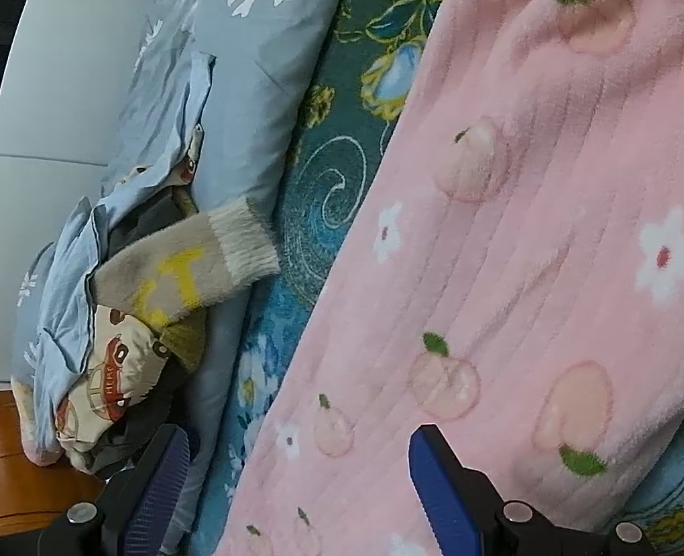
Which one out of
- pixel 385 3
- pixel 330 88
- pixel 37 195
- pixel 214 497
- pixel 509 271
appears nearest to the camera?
pixel 509 271

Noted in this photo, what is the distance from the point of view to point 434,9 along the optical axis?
0.241 meters

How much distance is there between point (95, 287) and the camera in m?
0.396

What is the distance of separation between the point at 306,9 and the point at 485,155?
0.261 metres

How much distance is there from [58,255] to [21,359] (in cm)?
61.1

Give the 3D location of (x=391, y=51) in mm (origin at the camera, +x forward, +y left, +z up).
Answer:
(278, -41, 172)

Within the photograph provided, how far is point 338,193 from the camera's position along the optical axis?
0.316 m

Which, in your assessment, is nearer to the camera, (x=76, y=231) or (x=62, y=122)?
(x=76, y=231)

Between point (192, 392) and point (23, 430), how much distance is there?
0.962 meters

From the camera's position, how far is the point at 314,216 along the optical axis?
1.106 ft

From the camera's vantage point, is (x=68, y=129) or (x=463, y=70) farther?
(x=68, y=129)

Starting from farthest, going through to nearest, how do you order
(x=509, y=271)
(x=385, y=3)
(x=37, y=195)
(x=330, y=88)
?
(x=37, y=195), (x=330, y=88), (x=385, y=3), (x=509, y=271)

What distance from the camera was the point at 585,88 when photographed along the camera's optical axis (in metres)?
0.133

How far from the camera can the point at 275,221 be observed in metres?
0.381

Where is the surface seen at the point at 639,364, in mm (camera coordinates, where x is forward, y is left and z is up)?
(106, -98, -24)

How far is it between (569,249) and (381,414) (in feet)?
0.437

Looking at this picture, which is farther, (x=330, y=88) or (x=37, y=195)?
(x=37, y=195)

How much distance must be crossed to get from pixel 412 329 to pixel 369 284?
0.119 feet

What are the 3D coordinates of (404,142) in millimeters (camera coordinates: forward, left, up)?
(219, -35, 75)

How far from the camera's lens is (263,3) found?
0.348 m

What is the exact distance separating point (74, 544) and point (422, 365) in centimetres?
17.4

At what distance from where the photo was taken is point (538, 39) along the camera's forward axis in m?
0.148

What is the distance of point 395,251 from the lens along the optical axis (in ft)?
0.694
